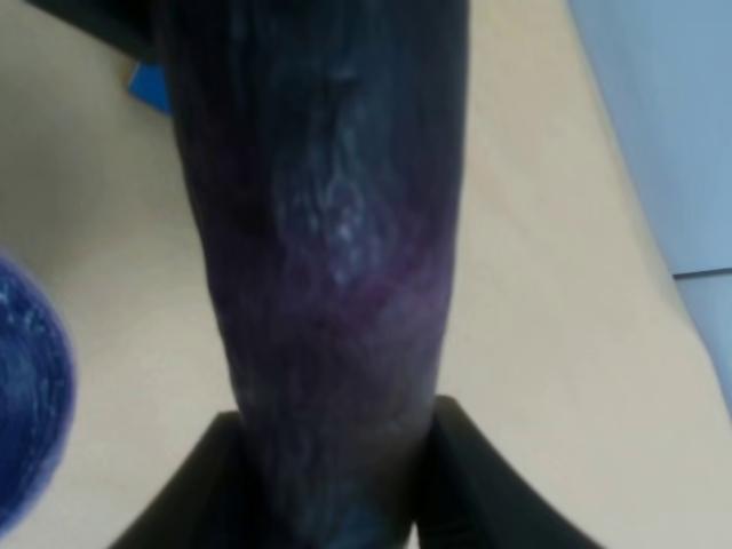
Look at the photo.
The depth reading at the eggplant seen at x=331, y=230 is 2.9 inches.
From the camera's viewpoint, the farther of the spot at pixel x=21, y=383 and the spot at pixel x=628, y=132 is the spot at pixel x=628, y=132.
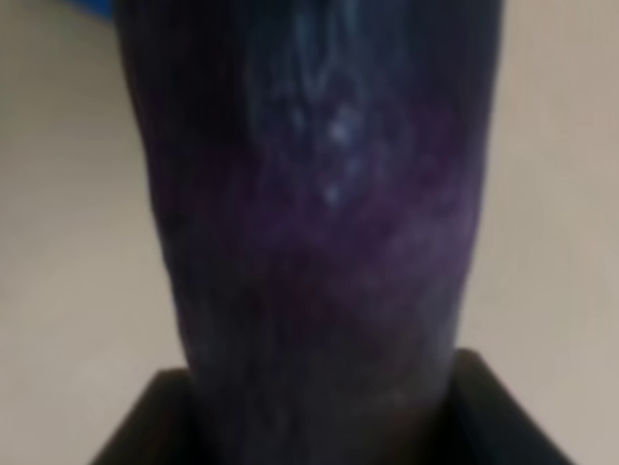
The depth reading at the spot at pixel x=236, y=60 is 2.8 inches.
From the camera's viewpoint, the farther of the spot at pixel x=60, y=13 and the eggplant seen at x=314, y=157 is the spot at pixel x=60, y=13.
